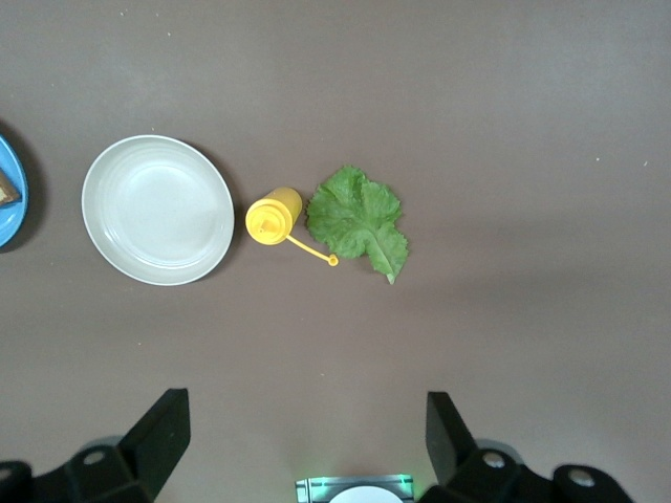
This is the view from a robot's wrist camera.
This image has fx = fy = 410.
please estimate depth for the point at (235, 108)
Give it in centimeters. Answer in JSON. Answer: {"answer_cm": 51.2}
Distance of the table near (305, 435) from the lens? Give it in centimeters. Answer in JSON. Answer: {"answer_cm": 64.7}
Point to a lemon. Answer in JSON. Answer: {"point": null}
